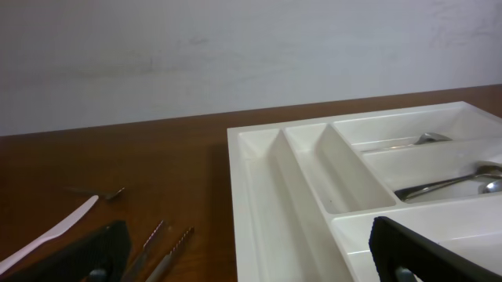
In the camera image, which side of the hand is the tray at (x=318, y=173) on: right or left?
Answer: right
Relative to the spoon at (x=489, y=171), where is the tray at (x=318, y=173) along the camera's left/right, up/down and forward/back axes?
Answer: left: 9.2 inches / down: 0.3 inches / forward: 1.5 inches
